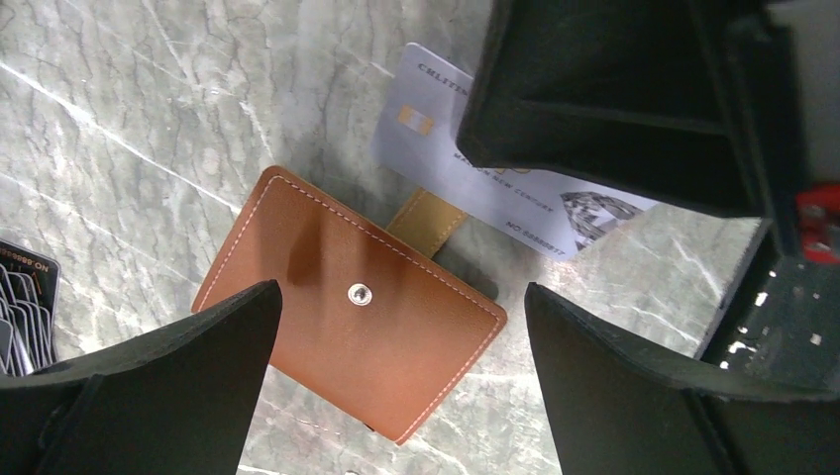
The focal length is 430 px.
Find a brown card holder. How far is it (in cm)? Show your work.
Position in the image: (383, 351)
Endpoints: (229, 234), (458, 381)
Apparent span = sqrt((458 - 229)^2 + (381 - 234)^2) = 272 px
Physical span: about 10.3 cm
Distance from the camera = focal length * physical span / apparent span = 430 * 10.3 / 272 = 16.3 cm
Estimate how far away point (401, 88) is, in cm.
12.6
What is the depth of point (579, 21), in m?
0.075
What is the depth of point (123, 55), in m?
0.153
